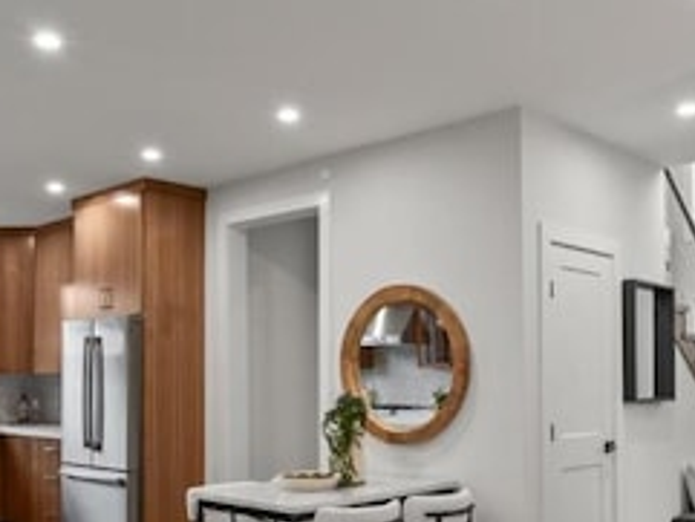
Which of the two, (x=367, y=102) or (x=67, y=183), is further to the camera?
(x=67, y=183)

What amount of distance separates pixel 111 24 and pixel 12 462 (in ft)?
16.8

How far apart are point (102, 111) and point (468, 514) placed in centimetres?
287

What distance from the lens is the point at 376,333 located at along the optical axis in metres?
5.27

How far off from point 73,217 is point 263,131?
2.84 meters

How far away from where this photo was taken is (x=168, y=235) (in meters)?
6.29

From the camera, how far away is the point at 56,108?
15.4 ft

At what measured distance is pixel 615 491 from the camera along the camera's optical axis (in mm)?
5165

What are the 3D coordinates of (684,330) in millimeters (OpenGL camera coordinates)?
(2397, -510, -6258)

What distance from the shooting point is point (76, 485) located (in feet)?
20.7

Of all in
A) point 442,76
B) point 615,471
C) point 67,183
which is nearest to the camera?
point 442,76

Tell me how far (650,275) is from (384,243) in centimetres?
185

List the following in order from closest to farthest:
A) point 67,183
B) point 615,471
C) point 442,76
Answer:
point 442,76, point 615,471, point 67,183

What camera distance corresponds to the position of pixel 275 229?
674 cm

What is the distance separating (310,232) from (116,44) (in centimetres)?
319

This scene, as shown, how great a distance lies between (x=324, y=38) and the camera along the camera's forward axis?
12.5ft

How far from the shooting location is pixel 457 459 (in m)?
4.77

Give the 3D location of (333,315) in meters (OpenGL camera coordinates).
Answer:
(-0.09, -0.36, -5.48)

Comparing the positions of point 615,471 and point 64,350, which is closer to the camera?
point 615,471

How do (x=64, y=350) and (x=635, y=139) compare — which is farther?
(x=64, y=350)

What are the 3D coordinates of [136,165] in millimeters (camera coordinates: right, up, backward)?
(-1396, 608, -5890)

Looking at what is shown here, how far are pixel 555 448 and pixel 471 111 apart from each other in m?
1.86

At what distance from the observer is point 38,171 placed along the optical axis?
6.04 meters
